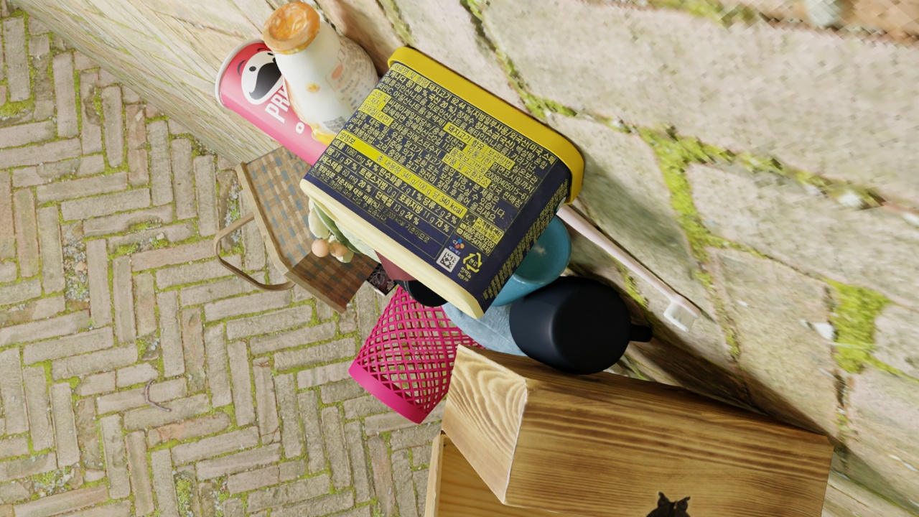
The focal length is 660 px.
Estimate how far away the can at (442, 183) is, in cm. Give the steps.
Edge pixels: (352, 115), (533, 246)
Physical size ≈ 13.5 cm
Apparent size = √((533 - 352)² + (246 - 115)²) = 223 px
Depth = focal length × physical size / apparent size = 660 × 13.5 / 223 = 40.0 cm
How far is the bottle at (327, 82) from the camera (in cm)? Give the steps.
Edge pixels: (262, 27), (360, 106)
Physical size ≈ 8.3 cm
Apparent size = √((360 - 262)² + (106 - 27)²) = 126 px
Depth = focal length × physical size / apparent size = 660 × 8.3 / 126 = 43.5 cm
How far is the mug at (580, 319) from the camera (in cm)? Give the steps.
Edge pixels: (509, 330), (651, 330)
Physical size ≈ 12.9 cm
Apparent size = 651 - 509 = 142 px
Depth = focal length × physical size / apparent size = 660 × 12.9 / 142 = 60.0 cm
